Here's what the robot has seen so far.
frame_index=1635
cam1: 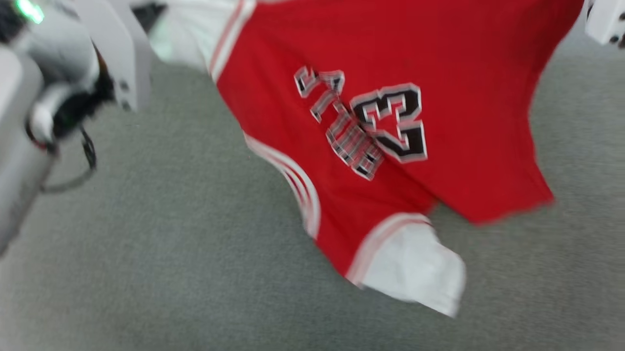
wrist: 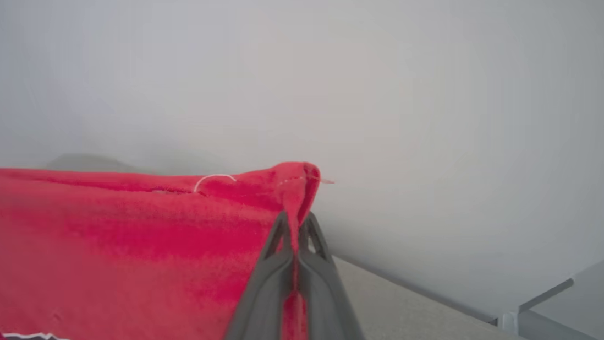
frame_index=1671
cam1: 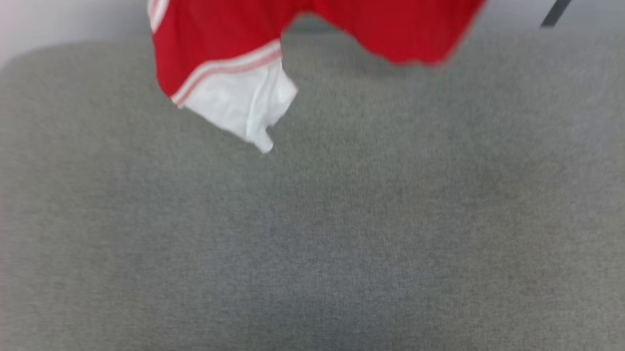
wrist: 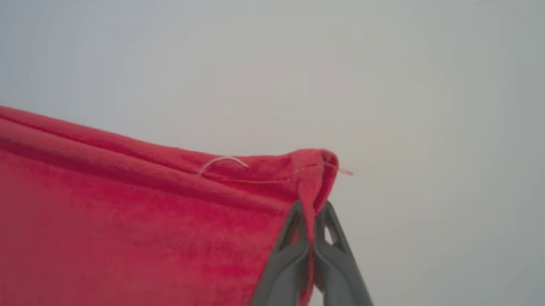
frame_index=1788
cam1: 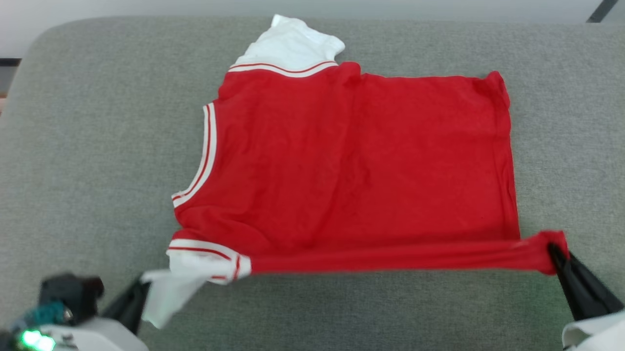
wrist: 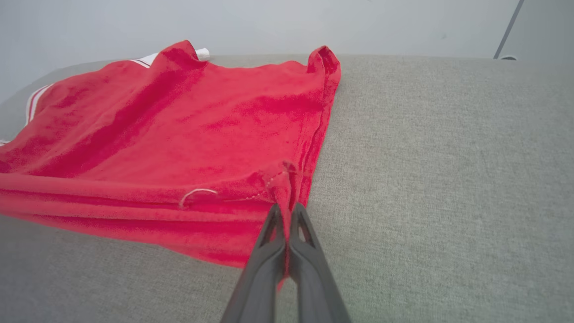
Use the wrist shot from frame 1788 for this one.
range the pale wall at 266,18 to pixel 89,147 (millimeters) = 415
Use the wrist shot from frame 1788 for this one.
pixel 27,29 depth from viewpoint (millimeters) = 602
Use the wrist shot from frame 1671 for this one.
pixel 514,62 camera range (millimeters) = 290
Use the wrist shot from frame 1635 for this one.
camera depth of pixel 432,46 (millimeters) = 288
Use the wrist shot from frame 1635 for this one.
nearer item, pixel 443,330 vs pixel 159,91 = pixel 443,330
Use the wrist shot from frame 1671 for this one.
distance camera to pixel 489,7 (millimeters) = 292
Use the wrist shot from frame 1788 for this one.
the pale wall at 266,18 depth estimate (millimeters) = 501
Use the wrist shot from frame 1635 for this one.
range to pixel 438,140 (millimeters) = 351
